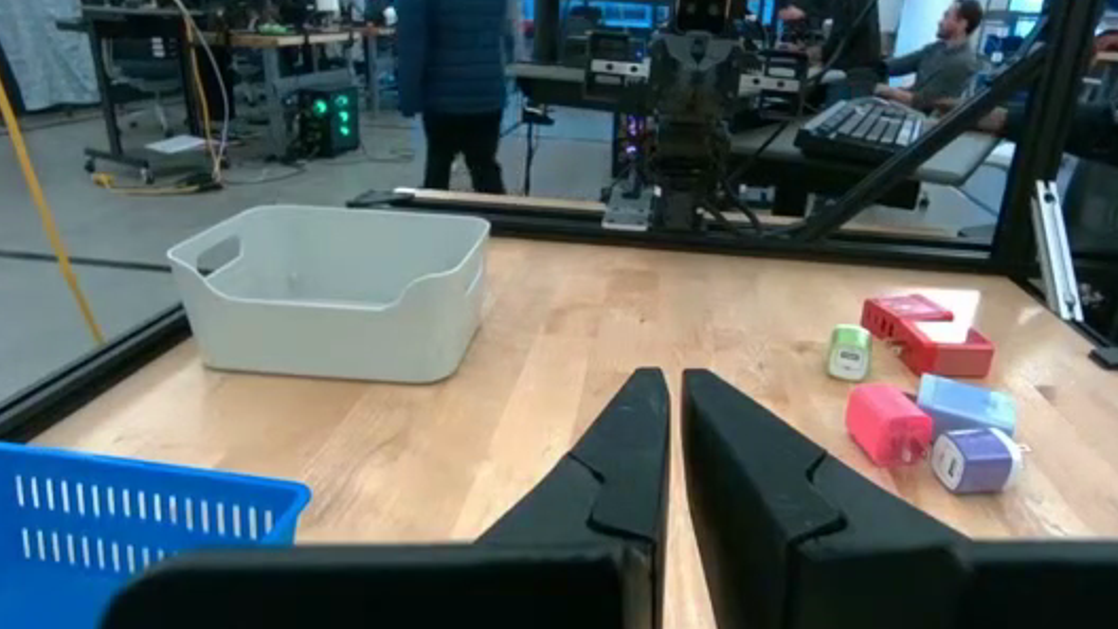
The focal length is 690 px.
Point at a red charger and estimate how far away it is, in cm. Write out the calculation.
Pixel: (886, 420)
Edges: (848, 425), (930, 425)
Span in pixels = 930 - 848 = 82 px
Physical span ≈ 5.1 cm
Distance = focal length * physical span / span in pixels = 690 * 5.1 / 82 = 42.9 cm
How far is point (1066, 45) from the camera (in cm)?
66.8
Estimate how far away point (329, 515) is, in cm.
36.3
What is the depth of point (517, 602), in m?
0.035
